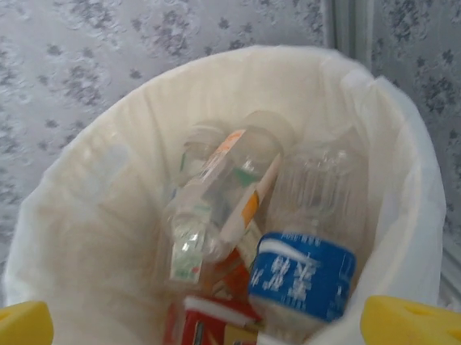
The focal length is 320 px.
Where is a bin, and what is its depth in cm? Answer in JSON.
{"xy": [82, 250], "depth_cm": 27.4}
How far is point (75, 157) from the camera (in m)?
0.275
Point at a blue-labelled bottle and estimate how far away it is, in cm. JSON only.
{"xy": [305, 266], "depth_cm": 19.4}
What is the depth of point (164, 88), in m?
0.295
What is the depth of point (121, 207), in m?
0.319
